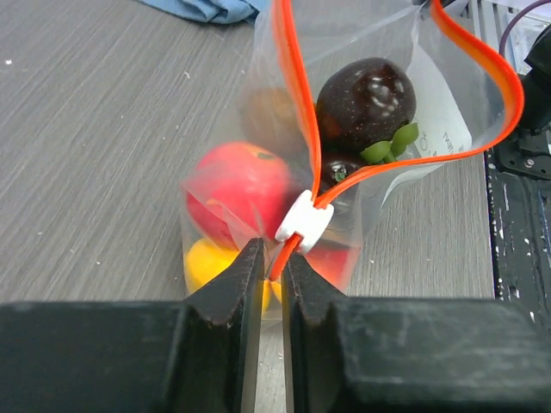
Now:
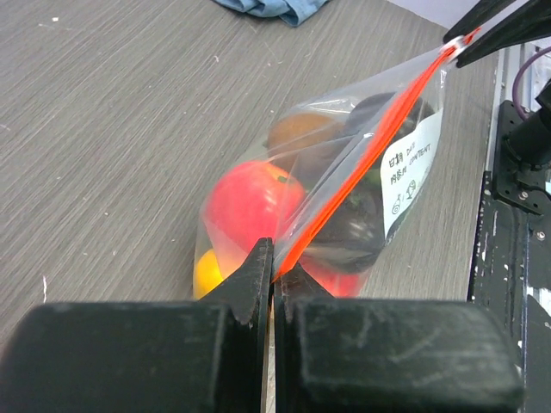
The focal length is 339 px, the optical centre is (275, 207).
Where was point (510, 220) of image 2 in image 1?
[521, 191]
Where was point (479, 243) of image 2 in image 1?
[494, 222]
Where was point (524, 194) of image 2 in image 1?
[530, 162]
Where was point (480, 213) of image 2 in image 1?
[489, 189]
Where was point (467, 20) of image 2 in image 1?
moved
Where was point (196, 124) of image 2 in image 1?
[178, 148]
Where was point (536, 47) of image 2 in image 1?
[509, 8]
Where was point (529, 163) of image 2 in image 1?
[528, 128]
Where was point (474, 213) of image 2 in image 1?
[483, 190]
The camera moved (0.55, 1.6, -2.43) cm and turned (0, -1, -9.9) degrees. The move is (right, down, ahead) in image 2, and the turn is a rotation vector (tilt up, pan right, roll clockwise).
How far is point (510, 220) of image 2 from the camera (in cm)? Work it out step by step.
In image 1: (521, 191)
Lens distortion: small
Without the rotation = (521, 191) rotated by (0, 1, 9.9) degrees = (529, 234)
Disparity in x = 529 − 510 = 19 px
Pixels from centre = 529 − 275 = 254 px
Depth = (focal length × move right − pixels from centre × move ahead) / disparity = (339 × 0.55 − 254 × (-2.43)) / 19 = (186.45 − (-617.22)) / 19 = 803.67 / 19 = 42.3 cm
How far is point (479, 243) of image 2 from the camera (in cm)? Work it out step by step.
In image 1: (494, 222)
Lens distortion: small
Without the rotation = (494, 222) rotated by (0, 1, 9.9) degrees = (497, 261)
Disparity in x = 497 − 479 = 18 px
Pixels from centre = 497 − 275 = 222 px
Depth = (focal length × move right − pixels from centre × move ahead) / disparity = (339 × 0.55 − 222 × (-2.43)) / 18 = (186.45 − (-539.46)) / 18 = 725.91 / 18 = 40.3 cm
